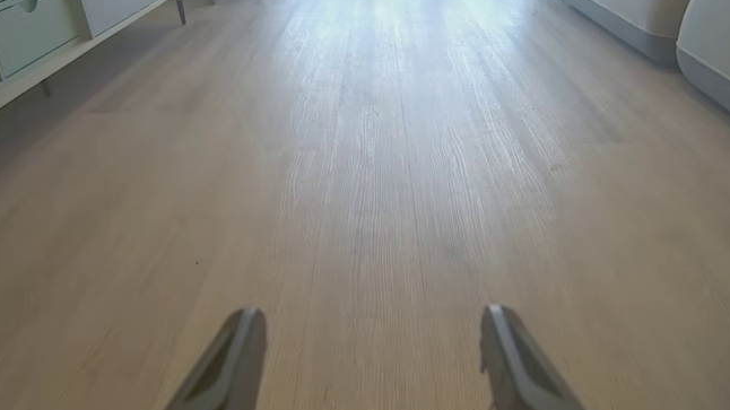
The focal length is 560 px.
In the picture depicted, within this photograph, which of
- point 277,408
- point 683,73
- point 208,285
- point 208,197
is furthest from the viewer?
point 683,73

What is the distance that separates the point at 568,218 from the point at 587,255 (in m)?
0.121

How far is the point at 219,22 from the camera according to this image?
2569mm

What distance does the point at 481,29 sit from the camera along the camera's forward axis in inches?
88.30

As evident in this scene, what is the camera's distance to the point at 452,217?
1051 mm

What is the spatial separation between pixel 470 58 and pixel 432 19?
558 mm

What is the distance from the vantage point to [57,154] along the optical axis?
1.408 meters

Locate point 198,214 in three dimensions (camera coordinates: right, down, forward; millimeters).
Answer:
(-329, 20, 1117)

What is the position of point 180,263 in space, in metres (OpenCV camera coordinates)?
(-0.321, 0.103, 0.973)

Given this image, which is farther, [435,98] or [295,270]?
[435,98]

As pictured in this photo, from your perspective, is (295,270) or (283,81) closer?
(295,270)

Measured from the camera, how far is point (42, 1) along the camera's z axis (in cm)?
145.5

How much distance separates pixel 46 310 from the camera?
886 mm

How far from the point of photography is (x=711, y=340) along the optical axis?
2.455 feet

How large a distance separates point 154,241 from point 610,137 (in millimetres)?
1054

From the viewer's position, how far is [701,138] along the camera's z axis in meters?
1.312

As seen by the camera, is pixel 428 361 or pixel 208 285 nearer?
pixel 428 361

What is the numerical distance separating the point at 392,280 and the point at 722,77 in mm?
1052

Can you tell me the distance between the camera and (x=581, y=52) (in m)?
1.944

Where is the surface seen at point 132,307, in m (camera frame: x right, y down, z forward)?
(-0.365, 0.163, 0.876)

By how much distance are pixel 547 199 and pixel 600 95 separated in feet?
2.094

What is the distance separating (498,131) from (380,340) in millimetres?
786

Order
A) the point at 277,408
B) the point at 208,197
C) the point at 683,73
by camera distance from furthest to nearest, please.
the point at 683,73
the point at 208,197
the point at 277,408
